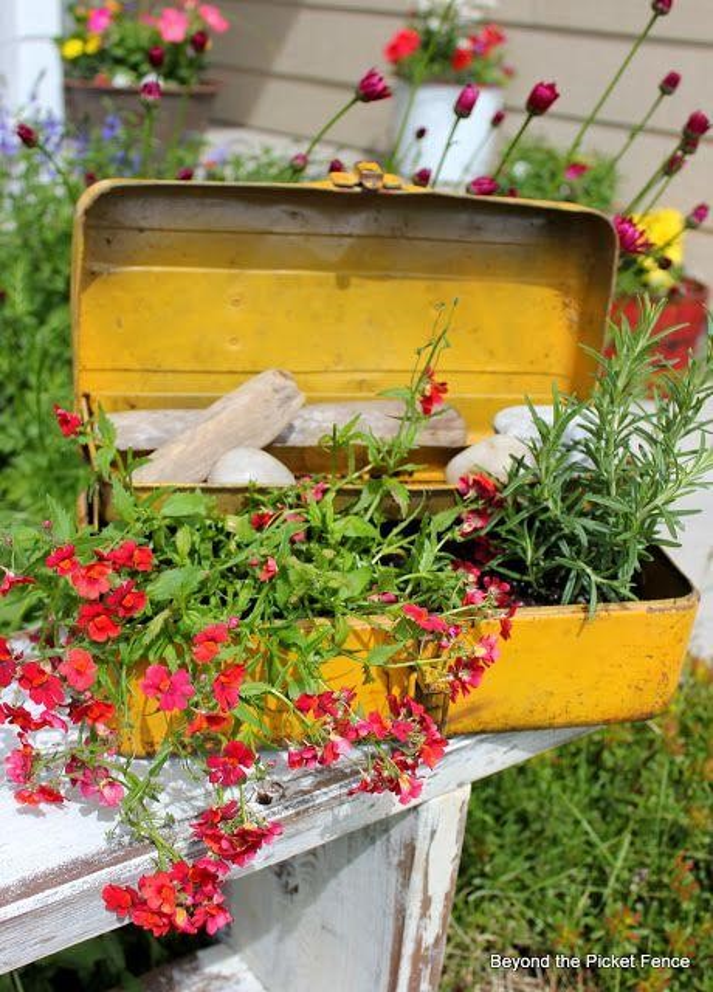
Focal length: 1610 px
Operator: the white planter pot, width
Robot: about 17.0 cm
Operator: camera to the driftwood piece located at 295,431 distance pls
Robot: about 106.8 cm
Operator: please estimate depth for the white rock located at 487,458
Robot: about 102.2 cm
